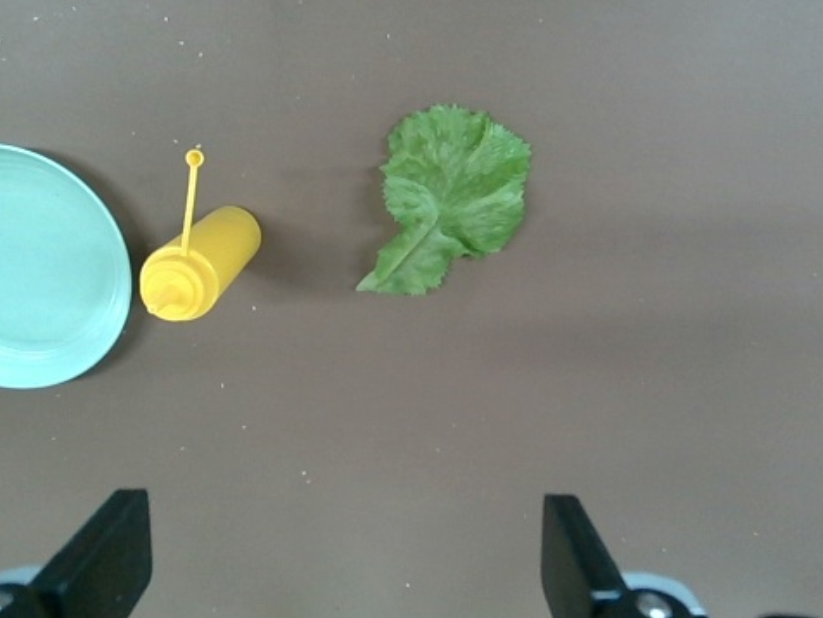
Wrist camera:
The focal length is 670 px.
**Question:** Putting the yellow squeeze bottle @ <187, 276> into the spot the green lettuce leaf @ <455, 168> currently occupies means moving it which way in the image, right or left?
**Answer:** Right.

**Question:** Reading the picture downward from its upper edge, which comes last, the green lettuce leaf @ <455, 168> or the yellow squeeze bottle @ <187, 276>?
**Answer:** The yellow squeeze bottle.

